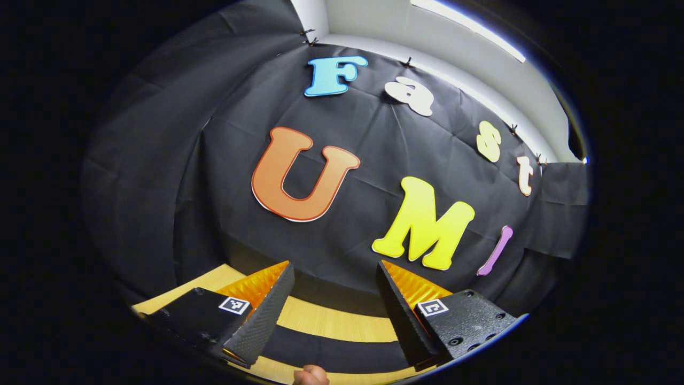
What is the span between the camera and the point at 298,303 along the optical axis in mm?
500

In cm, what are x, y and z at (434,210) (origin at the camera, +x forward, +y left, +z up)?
(49.1, -30.4, -5.2)

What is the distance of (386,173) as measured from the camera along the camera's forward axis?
48.7cm

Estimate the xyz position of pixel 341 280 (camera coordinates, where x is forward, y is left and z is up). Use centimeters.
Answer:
(49.0, -0.2, -31.0)

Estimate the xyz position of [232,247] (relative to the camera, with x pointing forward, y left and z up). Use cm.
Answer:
(48.0, 37.2, -19.9)

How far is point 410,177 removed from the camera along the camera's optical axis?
0.487 metres

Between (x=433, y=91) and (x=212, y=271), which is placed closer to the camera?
(x=212, y=271)

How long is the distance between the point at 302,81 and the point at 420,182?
586mm

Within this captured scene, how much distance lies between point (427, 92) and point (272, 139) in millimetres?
655

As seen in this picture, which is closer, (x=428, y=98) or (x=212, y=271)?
(x=212, y=271)

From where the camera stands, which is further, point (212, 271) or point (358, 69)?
point (358, 69)

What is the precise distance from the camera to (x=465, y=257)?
502 mm

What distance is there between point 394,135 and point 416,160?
114 mm

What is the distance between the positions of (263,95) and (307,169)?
368 mm

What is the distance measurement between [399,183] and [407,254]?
26.3cm

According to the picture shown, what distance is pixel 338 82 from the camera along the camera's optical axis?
49.6cm

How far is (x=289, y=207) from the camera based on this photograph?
0.473 m

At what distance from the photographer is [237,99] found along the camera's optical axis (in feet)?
1.478

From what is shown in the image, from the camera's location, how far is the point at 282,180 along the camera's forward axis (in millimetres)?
472

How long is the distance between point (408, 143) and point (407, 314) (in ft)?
1.762

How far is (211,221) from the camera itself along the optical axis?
46.9cm
